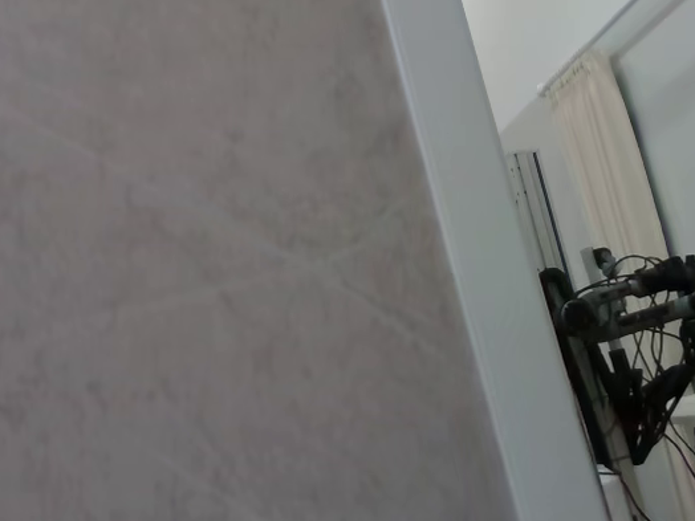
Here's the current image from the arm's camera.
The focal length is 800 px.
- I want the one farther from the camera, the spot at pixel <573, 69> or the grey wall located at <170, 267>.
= spot at pixel <573, 69>
